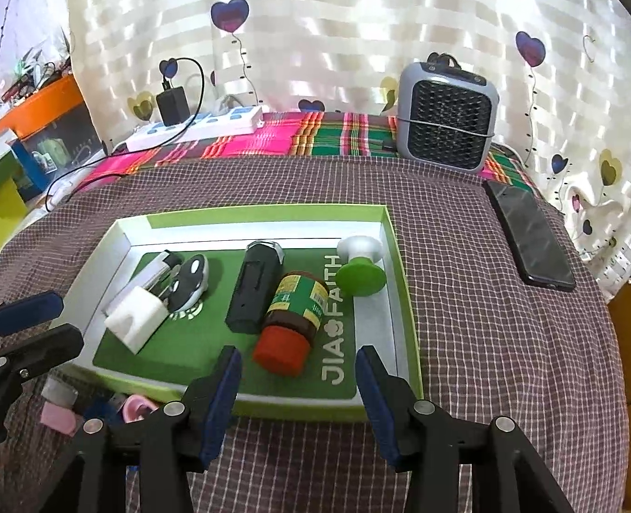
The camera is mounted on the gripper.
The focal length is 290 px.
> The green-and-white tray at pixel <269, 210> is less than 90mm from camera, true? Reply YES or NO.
NO
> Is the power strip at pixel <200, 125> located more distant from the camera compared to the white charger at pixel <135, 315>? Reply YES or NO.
YES
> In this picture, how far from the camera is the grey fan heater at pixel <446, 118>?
I'd say 26.7cm.
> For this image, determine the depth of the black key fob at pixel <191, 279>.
Estimated at 17.7cm.
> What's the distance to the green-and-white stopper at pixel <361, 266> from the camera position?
Somewhere near 17.2cm.
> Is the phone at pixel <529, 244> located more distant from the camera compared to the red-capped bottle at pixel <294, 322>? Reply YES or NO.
YES
